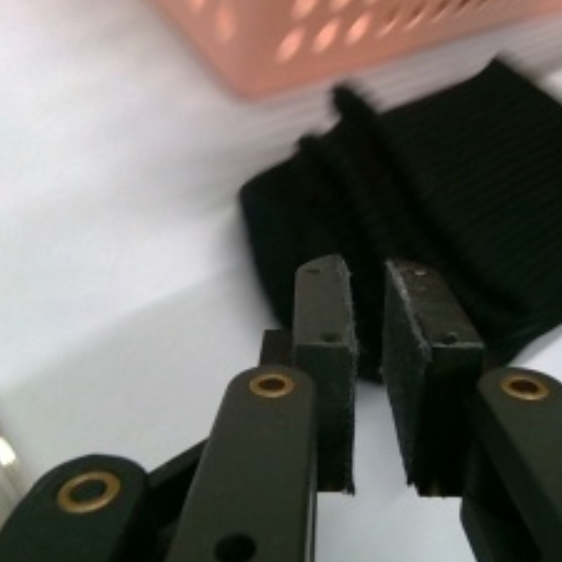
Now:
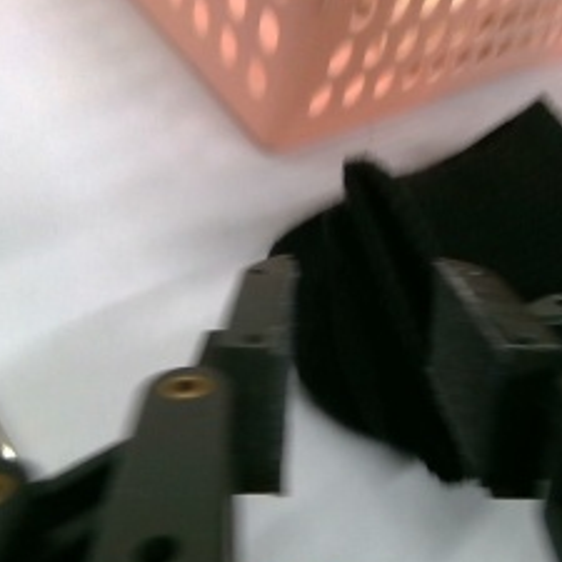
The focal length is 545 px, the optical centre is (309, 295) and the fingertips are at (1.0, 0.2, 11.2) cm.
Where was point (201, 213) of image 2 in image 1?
[172, 157]
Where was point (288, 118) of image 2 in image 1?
[257, 63]
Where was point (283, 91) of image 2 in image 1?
[251, 35]
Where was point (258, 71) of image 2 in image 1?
[227, 14]
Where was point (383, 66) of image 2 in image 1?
[354, 9]
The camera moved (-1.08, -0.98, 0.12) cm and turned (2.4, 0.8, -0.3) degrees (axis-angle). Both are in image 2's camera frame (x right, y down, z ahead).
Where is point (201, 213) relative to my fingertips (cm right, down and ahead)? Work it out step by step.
Match in image 1: (172, 157)
Lens distortion: small
With the camera's turn undone = (172, 157) rotated by (-2.4, -0.8, 0.3) degrees = (166, 180)
Disparity in x = 166 - 201 = -35 px
Pixels from centre = 166 - 309 = -143 px
Depth = (focal length * move right - pixels from centre * move ahead) / disparity = (545 * (-1.08) - (-143) * 0.12) / (-35) = (-588.6 - (-17.16)) / (-35) = -571.44 / (-35) = 16.3 cm
Right of the camera = (x - centre x) * depth / focal length = (201 - 309) * 16.3 / 545 = -3.2 cm
Down from the camera = (y - centre y) * depth / focal length = (213 - 295) * 16.3 / 545 = -2.5 cm
From the fingertips = (right, down, depth) - fingertips = (-3.2, -2.5, 16.3) - (1.0, 0.2, 11.2) = (-4.2, -2.7, 5.1) cm
Would closing now pinch that exact spot? no
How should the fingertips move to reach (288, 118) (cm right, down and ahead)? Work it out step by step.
Match in image 1: (257, 63)
Lens distortion: small
With the camera's turn undone = (257, 63) rotated by (-2.4, -0.8, 0.3) degrees = (251, 89)
Disparity in x = 251 - 288 = -37 px
Pixels from centre = 251 - 309 = -58 px
Depth = (focal length * move right - pixels from centre * move ahead) / disparity = (545 * (-1.08) - (-58) * 0.12) / (-37) = (-588.6 - (-6.96)) / (-37) = -581.64 / (-37) = 15.7 cm
Right of the camera = (x - centre x) * depth / focal length = (288 - 309) * 15.7 / 545 = -0.6 cm
Down from the camera = (y - centre y) * depth / focal length = (118 - 295) * 15.7 / 545 = -5.1 cm
From the fingertips = (right, down, depth) - fingertips = (-0.6, -5.1, 15.7) - (1.0, 0.2, 11.2) = (-1.6, -5.3, 4.5) cm
Would closing now pinch that exact spot? no
